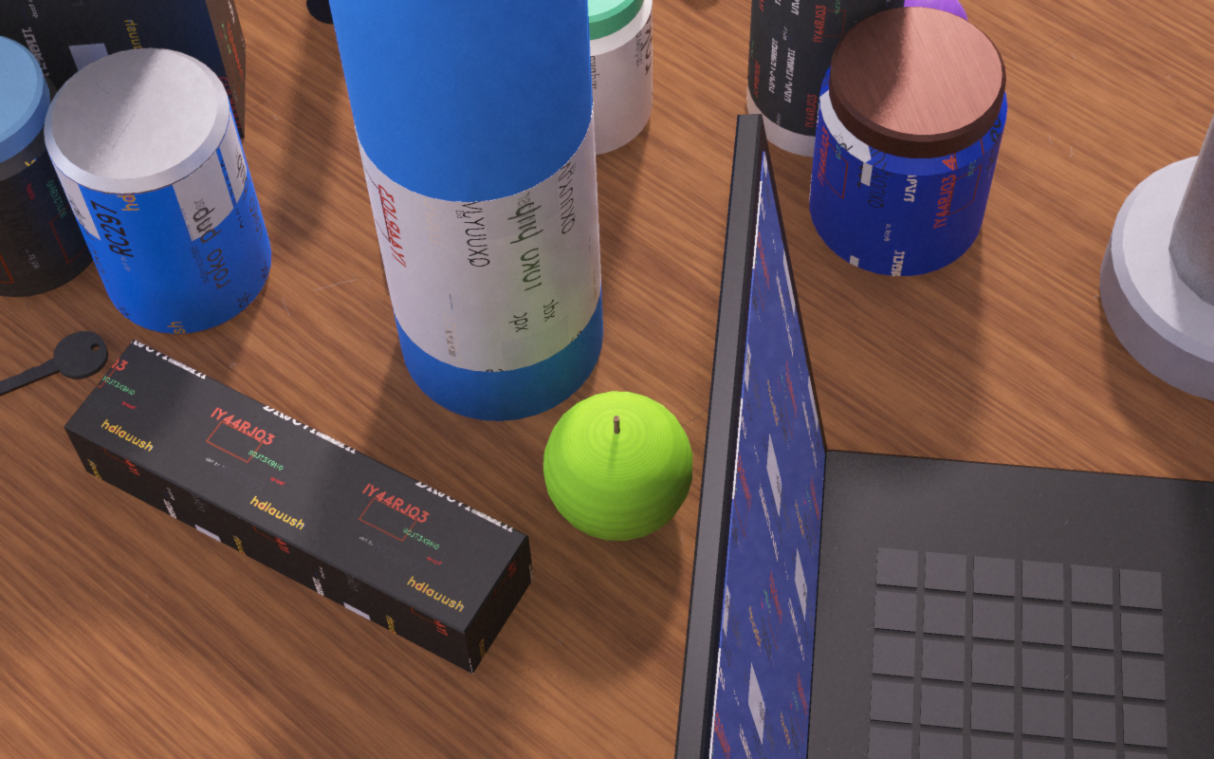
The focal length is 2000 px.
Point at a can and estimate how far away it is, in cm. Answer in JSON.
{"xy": [160, 189], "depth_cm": 78.3}
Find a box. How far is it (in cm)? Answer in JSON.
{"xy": [303, 504], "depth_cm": 78.4}
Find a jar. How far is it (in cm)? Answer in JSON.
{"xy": [907, 140], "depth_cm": 79.8}
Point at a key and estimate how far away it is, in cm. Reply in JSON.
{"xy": [64, 361], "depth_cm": 86.4}
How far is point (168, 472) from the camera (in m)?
0.79
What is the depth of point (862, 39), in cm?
82.4
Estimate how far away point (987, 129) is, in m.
0.81
